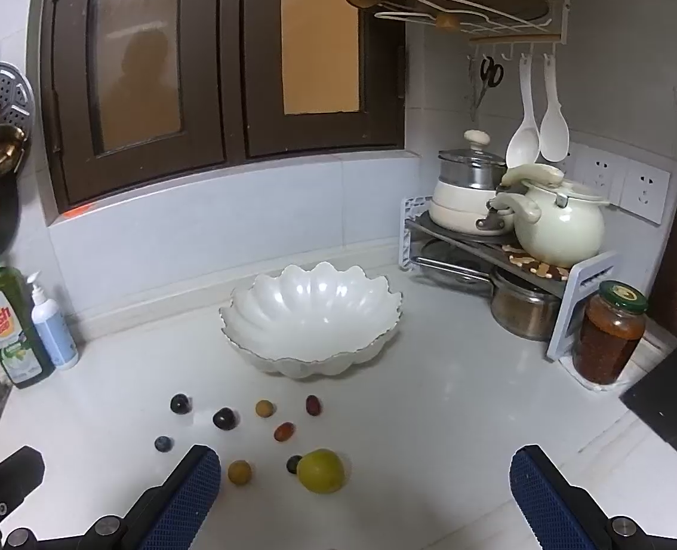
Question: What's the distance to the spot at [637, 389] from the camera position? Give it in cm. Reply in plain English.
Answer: Looks like 38 centimetres.

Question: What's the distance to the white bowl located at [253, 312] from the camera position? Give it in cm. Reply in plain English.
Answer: Looks like 61 centimetres.

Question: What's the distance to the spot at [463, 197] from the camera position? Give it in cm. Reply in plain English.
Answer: Looks like 62 centimetres.

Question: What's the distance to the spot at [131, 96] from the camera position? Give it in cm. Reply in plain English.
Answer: Looks like 58 centimetres.

